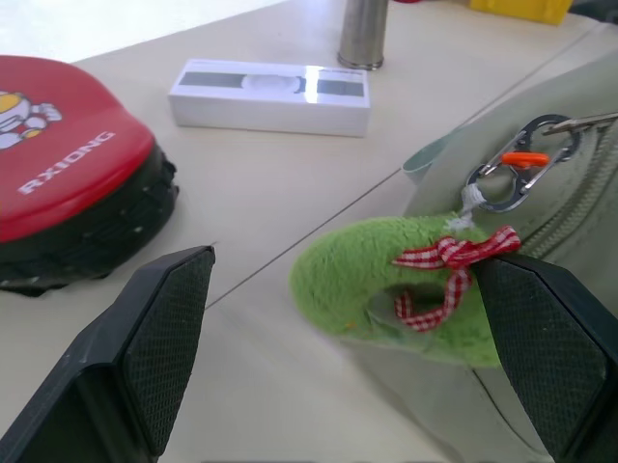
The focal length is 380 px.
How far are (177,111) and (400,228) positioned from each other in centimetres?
31.9

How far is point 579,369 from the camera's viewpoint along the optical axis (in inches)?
2.42

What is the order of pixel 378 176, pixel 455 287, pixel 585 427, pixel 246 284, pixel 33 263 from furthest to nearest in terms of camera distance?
pixel 378 176, pixel 246 284, pixel 33 263, pixel 455 287, pixel 585 427

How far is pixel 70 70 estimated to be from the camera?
29.2cm

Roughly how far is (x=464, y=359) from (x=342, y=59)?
43.6 cm

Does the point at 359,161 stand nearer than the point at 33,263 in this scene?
No

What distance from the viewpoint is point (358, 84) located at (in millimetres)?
377

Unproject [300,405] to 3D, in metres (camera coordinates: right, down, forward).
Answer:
(-0.005, 0.091, 0.202)

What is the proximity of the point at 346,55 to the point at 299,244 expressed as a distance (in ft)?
0.974

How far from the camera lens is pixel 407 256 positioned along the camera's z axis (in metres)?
0.101

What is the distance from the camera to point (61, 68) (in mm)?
294

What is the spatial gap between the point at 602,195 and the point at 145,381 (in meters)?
0.114

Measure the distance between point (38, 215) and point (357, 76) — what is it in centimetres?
31.0

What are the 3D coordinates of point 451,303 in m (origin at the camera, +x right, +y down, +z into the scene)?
(0.037, 0.018, 0.101)

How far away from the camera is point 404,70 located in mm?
467

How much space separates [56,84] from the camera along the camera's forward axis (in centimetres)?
27.7

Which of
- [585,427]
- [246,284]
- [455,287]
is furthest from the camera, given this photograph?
[246,284]

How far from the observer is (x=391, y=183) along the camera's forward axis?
12.91 inches

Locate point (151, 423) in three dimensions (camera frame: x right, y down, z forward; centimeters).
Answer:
(-2.7, 3.3, 6.5)

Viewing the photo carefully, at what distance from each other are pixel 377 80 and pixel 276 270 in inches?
11.66

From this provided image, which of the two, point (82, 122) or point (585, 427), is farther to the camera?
point (82, 122)

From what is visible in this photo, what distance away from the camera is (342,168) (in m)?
0.339

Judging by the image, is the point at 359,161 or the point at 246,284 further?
the point at 359,161
